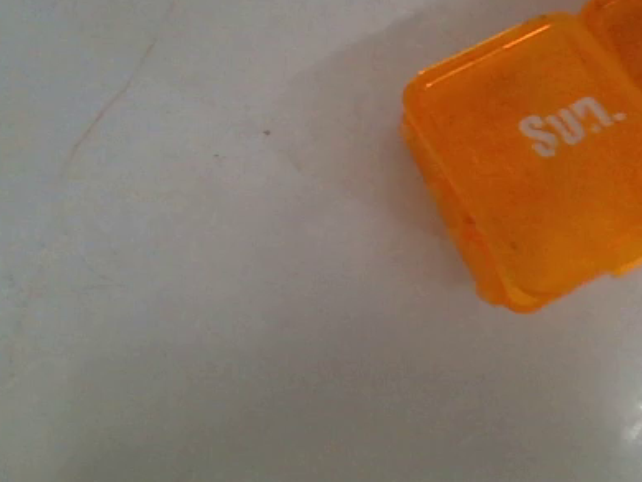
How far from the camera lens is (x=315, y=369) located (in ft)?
0.384

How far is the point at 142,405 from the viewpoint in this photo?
118mm

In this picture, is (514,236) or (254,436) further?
(254,436)

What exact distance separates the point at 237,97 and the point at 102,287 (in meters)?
0.041

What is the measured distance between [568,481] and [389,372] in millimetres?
41

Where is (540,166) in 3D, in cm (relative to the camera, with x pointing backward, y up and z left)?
(-9.4, 1.1, -3.2)

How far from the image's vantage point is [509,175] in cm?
9.4

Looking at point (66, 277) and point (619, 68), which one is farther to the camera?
point (66, 277)

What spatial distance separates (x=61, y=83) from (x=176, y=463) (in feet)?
0.229

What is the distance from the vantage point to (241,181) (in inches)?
4.62

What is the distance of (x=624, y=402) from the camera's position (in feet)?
0.381

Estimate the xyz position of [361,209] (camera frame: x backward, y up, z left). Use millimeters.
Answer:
(-117, 6, -7)

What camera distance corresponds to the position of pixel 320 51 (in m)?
0.117

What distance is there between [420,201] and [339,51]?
0.030 meters

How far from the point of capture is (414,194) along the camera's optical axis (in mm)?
117

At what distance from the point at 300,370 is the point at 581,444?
2.17 inches

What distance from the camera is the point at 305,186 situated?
0.384 ft

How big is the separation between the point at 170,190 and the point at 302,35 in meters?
0.036

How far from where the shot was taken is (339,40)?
0.117m

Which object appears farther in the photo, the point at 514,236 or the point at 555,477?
the point at 555,477

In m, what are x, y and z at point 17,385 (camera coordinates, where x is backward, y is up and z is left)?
(-0.118, -0.026, 0.053)
